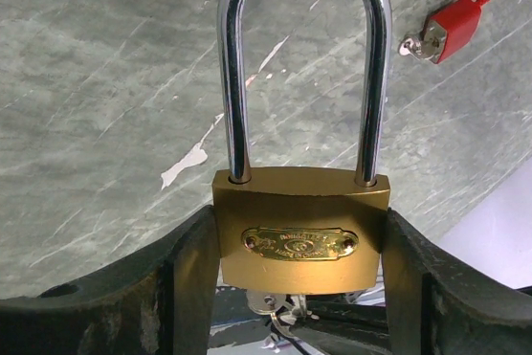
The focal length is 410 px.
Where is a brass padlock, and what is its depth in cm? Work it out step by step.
Location: (300, 216)
Edge pixels: (226, 113), (381, 114)
Size in pixels = √((381 - 226)² + (114 - 113)²) = 155 px
Physical size ≈ 4.6 cm
Depth = focal length · physical size / size in pixels = 410 · 4.6 / 155 = 12.2 cm
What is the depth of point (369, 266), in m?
0.145
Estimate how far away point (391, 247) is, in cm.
12.1
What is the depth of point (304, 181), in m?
0.133
